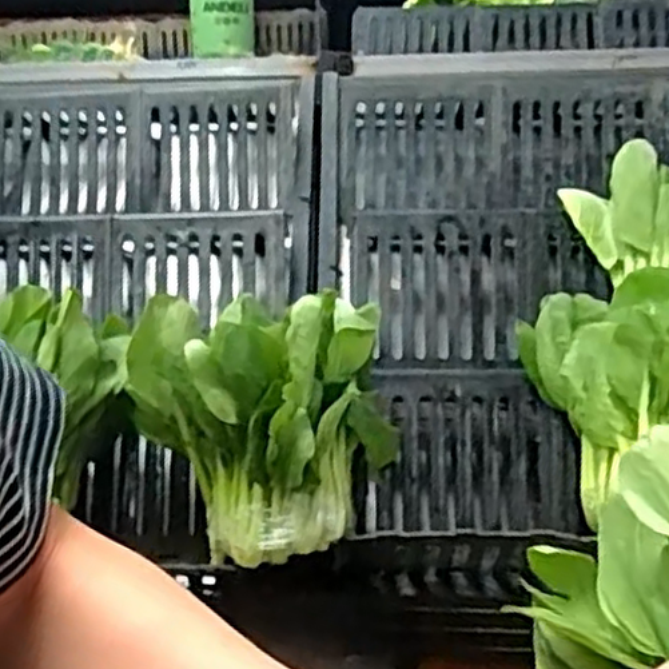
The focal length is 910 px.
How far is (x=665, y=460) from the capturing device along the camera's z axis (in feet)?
1.18

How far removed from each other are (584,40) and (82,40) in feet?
3.63

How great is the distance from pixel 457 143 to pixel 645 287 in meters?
0.50

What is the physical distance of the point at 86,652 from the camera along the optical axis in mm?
342

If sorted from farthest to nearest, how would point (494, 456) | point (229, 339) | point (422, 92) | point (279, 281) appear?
1. point (422, 92)
2. point (279, 281)
3. point (494, 456)
4. point (229, 339)

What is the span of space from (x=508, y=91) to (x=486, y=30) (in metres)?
0.38

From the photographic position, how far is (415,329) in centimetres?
97.5

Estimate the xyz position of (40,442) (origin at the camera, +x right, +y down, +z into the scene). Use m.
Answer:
(-0.125, 0.046, 0.380)

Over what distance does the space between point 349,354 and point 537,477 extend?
22.6cm

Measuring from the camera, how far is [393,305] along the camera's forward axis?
3.236 ft

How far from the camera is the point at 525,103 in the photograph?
1128 mm

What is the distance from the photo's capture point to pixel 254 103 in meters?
1.16

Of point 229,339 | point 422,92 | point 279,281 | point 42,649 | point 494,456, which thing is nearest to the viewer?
point 42,649

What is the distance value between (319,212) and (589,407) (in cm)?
45.5

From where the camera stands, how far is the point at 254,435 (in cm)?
66.5

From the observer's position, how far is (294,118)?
1165 mm

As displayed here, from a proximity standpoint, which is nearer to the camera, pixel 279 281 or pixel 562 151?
pixel 279 281

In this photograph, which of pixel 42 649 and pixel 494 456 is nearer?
pixel 42 649

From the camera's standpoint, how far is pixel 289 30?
2.03 metres

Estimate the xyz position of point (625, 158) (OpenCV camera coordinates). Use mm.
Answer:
(276, -167, 896)

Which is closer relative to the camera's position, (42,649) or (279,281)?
(42,649)

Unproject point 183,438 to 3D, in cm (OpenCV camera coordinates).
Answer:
(-11.8, 8.2, 70.9)

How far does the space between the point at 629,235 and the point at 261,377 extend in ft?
1.30
